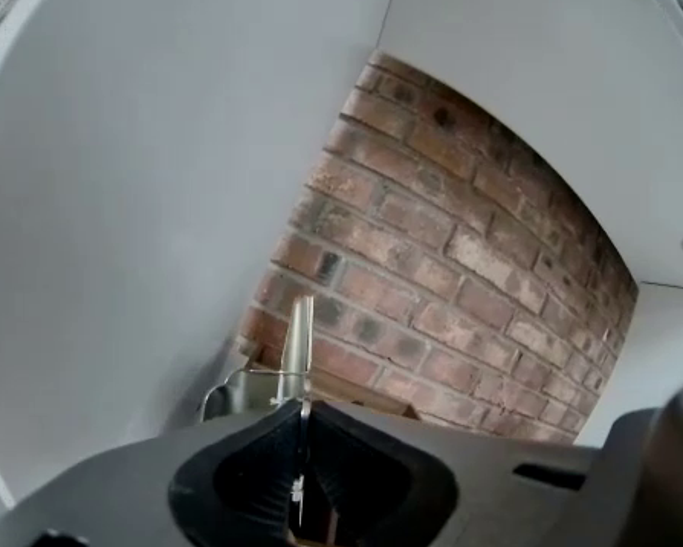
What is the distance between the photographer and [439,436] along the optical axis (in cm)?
6.7

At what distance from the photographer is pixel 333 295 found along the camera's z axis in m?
0.33

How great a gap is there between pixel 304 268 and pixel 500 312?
332mm

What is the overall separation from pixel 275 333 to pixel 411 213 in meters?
0.27

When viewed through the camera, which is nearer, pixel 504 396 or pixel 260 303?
pixel 260 303

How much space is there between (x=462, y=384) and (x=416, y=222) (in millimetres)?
280

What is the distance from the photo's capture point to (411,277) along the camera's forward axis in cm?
33.9

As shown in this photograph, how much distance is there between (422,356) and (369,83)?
0.43 metres

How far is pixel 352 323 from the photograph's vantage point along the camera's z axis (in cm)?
33.1

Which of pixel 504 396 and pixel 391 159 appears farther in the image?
pixel 504 396

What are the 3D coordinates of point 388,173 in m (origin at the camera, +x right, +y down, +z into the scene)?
(0.071, -0.144, 0.326)

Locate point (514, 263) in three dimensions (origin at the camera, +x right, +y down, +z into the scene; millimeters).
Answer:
(295, -20, 361)

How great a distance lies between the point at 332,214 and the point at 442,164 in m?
0.19

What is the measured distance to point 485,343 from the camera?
0.36 meters

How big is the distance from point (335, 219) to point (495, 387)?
41.2cm

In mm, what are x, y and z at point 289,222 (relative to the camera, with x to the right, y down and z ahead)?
(-71, -73, 314)

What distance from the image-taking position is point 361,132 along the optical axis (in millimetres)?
318

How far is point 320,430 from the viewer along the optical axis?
8.8 centimetres

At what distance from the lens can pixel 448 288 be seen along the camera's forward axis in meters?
0.35

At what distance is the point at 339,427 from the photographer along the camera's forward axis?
0.257 ft
